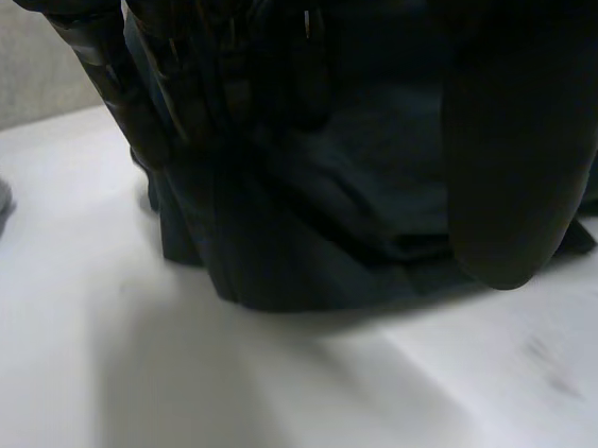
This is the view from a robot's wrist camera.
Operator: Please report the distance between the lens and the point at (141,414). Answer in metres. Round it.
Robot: about 0.16 m
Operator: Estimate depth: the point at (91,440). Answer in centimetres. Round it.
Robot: about 15 cm
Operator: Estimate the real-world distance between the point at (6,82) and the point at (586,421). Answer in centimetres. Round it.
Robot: about 71 cm
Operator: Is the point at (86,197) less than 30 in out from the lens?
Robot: yes
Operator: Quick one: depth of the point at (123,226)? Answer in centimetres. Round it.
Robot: about 28 cm
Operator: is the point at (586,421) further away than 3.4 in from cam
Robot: yes
